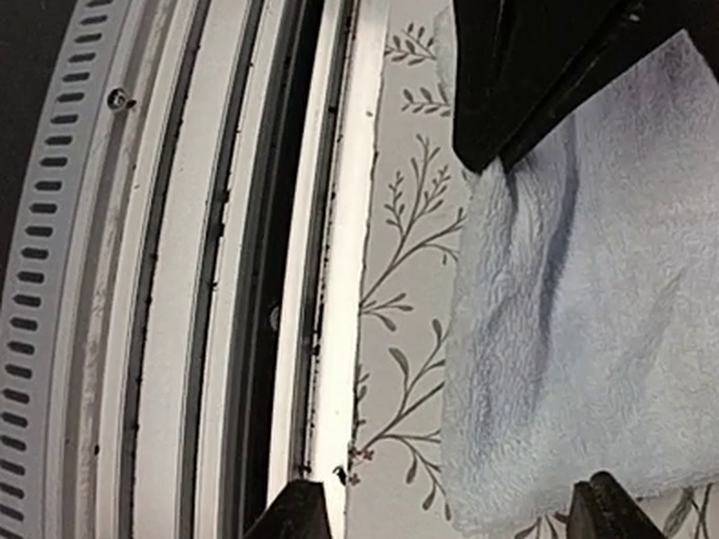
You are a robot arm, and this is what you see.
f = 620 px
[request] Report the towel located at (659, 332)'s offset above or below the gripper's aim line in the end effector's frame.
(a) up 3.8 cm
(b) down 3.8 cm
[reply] b
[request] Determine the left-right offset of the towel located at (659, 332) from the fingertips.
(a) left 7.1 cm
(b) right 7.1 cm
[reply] b
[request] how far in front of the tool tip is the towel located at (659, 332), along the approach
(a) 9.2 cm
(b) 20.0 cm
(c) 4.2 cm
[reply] a
